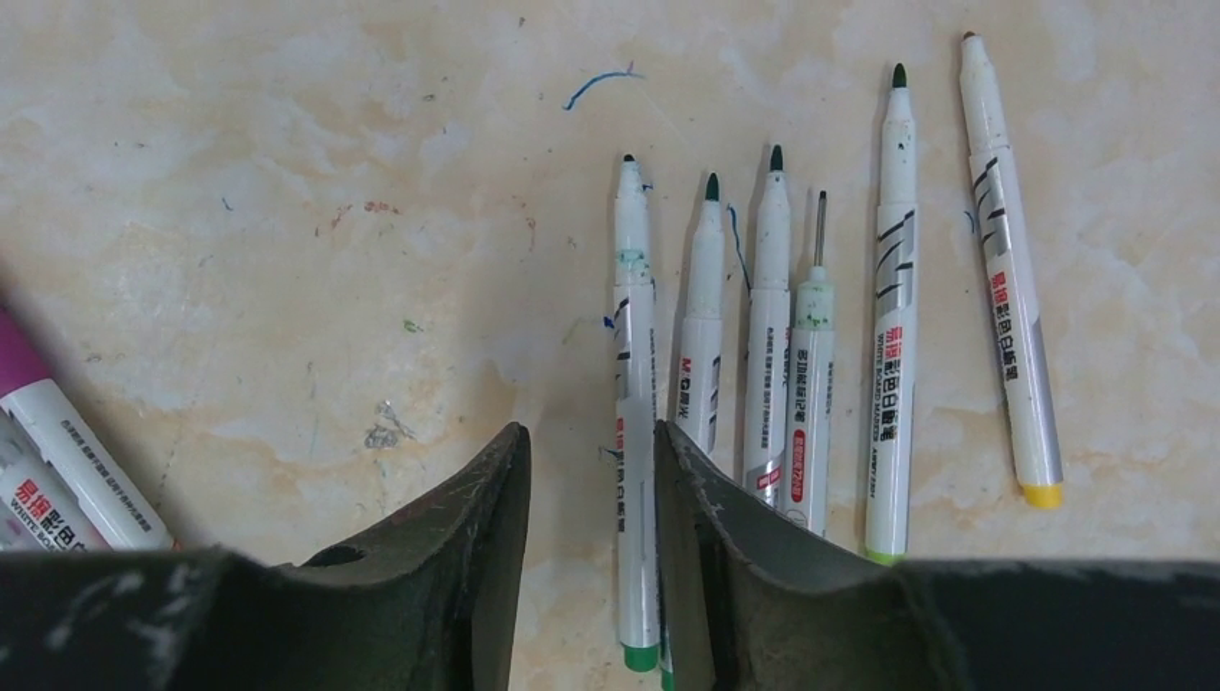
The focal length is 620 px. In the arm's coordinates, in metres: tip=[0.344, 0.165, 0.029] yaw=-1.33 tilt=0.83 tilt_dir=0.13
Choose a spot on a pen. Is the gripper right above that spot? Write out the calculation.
Pen: pixel (993, 166)
Spot straight below the gripper: (589, 427)
Gap right in the picture ≈ 0.104 m
Gap up in the picture ≈ 0.068 m
Picture right, in the arm's axes = (cos(yaw), sin(yaw)) = (cos(-1.33), sin(-1.33)) = (0.238, -0.971)
Picture up, in the arm's axes = (-sin(yaw), cos(yaw)) = (0.971, 0.238)
Move = gap right × picture right + gap up × picture up = 0.104 × (0.238, -0.971) + 0.068 × (0.971, 0.238) = (0.091, -0.085) m
New position = tip + move = (0.344, 0.165) + (0.091, -0.085) = (0.435, 0.080) m
Length of the move = √(0.091² + (-0.085)²) = 0.125 m
Lined up (within 0.02 m)? 0.125 ≥ 0.02, so no
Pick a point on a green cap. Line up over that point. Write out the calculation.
Green cap: pixel (638, 655)
Spot straight below the gripper: (589, 427)
Gap right in the picture ≈ 0.012 m
Gap up in the picture ≈ -0.063 m
Picture right, in the arm's axes = (cos(yaw), sin(yaw)) = (cos(-1.33), sin(-1.33)) = (0.238, -0.971)
Picture up, in the arm's axes = (-sin(yaw), cos(yaw)) = (0.971, 0.238)
Move = gap right × picture right + gap up × picture up = 0.012 × (0.238, -0.971) + (-0.063) × (0.971, 0.238) = (-0.058, -0.027) m
New position = tip + move = (0.344, 0.165) + (-0.058, -0.027) = (0.286, 0.138) m
Length of the move = √((-0.058)² + (-0.027)²) = 0.064 m
Already lined up (within 0.02 m)? 0.064 ≥ 0.02, so no
